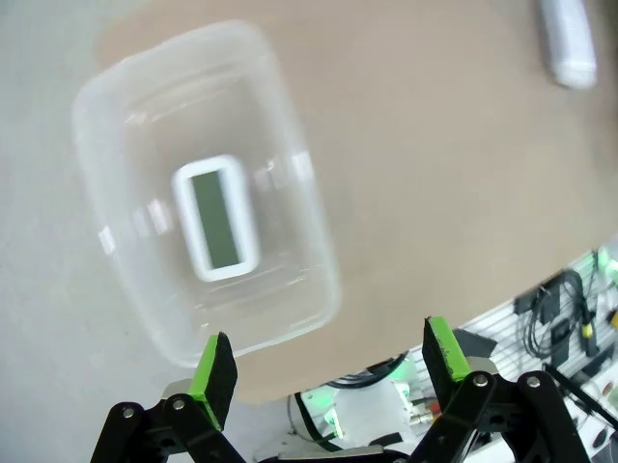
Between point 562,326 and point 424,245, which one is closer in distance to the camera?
point 424,245

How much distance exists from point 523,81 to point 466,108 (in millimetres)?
126

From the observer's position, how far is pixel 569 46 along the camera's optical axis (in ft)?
1.209

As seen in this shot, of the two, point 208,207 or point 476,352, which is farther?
point 476,352

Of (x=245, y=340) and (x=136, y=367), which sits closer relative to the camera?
(x=245, y=340)

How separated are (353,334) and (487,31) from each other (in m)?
0.493

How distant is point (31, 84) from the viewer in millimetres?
457

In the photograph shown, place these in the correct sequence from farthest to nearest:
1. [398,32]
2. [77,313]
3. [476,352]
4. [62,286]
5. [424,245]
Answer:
1. [77,313]
2. [62,286]
3. [476,352]
4. [424,245]
5. [398,32]

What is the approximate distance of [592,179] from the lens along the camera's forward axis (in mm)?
484

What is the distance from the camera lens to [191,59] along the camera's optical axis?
0.319 meters

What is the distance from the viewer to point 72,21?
0.376 m

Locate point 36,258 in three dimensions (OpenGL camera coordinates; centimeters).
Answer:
(-88.8, -7.4, -89.4)

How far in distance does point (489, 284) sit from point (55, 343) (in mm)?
1621

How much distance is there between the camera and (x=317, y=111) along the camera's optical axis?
41.1 cm

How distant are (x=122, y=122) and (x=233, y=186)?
0.171m

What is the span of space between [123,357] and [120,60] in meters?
1.268

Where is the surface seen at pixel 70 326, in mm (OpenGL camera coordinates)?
(-1015, -388, -1211)

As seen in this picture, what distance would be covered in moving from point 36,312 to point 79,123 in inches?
54.45

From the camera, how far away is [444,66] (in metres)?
0.412

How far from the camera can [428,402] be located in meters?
0.674

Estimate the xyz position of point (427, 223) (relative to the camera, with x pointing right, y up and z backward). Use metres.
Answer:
(0.164, 0.017, -0.463)

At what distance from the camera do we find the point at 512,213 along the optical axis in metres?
0.477

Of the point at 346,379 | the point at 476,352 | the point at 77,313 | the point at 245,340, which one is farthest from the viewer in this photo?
the point at 77,313
